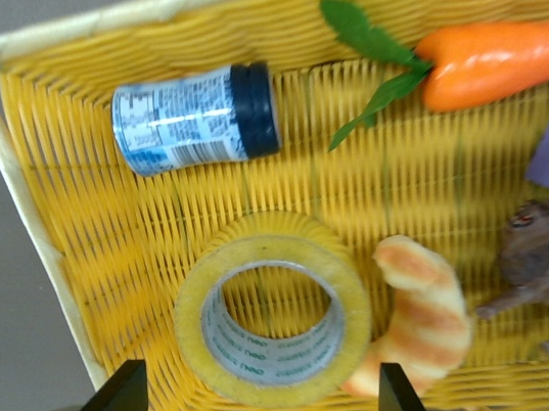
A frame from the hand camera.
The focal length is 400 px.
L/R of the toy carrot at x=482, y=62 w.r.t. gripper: right
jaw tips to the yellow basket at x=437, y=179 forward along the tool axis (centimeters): 9
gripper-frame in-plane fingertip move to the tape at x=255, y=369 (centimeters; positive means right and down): (-1, +4)
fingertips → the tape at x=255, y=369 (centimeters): 9
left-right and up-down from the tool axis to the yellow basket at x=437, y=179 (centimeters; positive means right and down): (+10, -8)
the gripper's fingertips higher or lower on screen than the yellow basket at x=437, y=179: lower
